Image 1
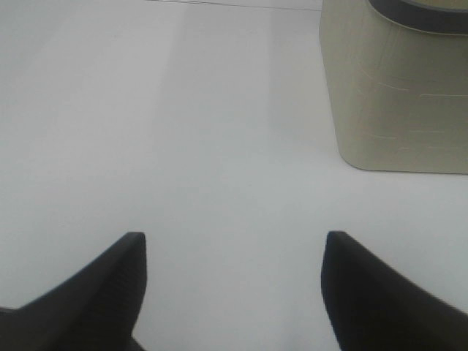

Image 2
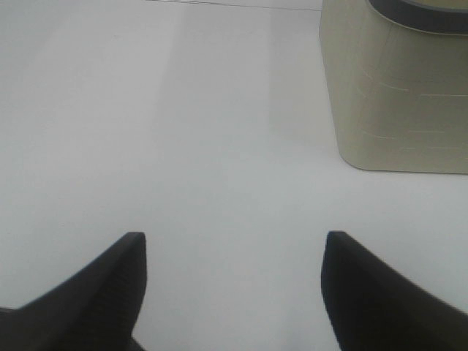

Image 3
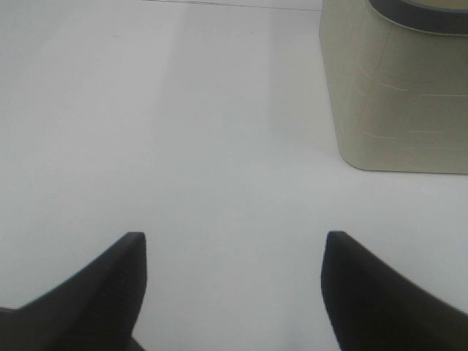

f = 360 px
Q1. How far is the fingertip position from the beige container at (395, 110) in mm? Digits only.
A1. 292

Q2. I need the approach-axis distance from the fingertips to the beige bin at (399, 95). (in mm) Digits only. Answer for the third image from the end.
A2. 235

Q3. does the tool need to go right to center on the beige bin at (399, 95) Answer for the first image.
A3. Yes.

